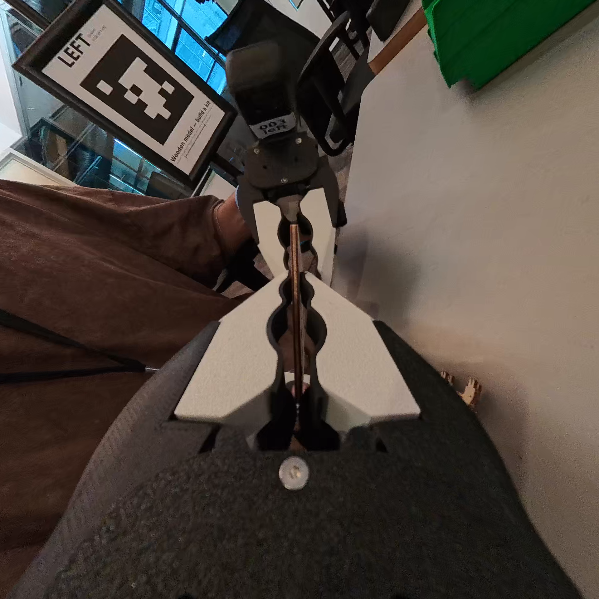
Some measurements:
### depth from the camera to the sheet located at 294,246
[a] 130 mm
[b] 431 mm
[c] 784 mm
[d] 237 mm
a

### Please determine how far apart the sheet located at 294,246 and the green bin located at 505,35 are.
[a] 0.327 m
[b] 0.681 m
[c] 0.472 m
a

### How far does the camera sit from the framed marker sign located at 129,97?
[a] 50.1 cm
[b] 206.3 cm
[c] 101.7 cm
a

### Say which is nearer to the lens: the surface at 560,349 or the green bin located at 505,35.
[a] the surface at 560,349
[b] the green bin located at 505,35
a

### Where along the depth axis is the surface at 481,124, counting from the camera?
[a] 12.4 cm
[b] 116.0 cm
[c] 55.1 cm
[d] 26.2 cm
d

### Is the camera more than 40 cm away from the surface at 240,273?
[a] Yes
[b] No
a

